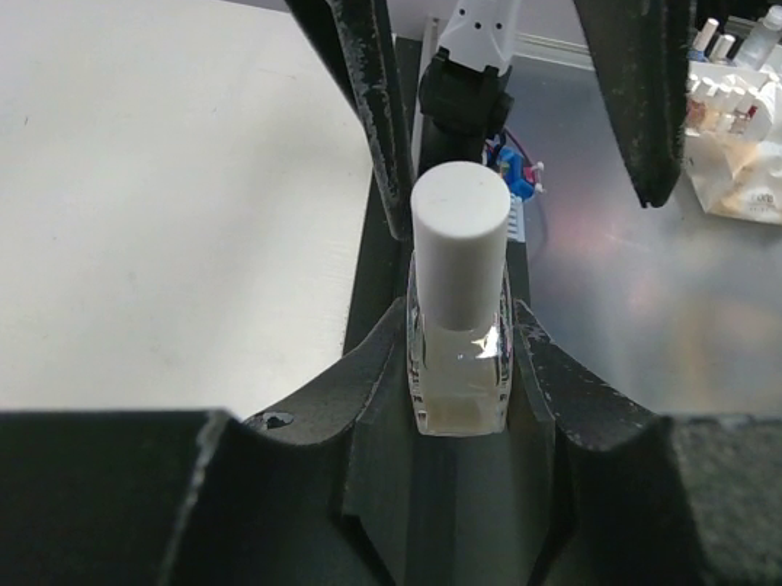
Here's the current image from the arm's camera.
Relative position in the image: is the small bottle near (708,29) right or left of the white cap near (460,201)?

right

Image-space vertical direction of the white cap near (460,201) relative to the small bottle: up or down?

down

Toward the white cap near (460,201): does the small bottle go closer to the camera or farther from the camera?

closer

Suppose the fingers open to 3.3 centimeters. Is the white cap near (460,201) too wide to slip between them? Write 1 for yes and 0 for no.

0

